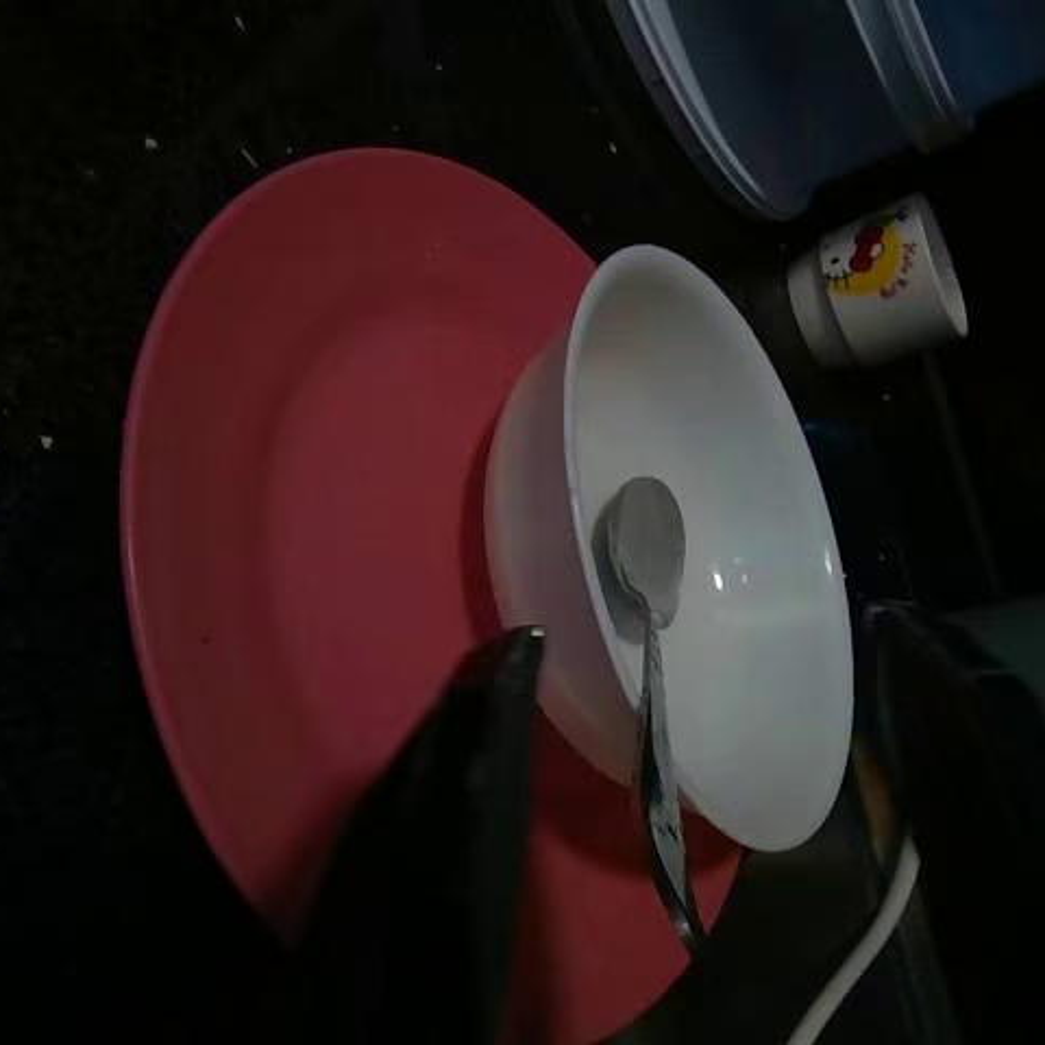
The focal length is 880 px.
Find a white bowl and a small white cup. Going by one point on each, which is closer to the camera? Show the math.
White bowl: at (660, 386), depth ≈ 25.9 cm
Small white cup: at (878, 294), depth ≈ 48.2 cm
Depths: 25.9 < 48.2
Closer: white bowl
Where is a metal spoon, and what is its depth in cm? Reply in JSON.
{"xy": [641, 543], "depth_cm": 24.3}
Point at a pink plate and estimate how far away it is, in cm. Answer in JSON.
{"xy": [340, 338], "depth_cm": 18.5}
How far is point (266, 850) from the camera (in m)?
0.129
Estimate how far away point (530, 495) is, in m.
0.180
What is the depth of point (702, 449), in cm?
27.3
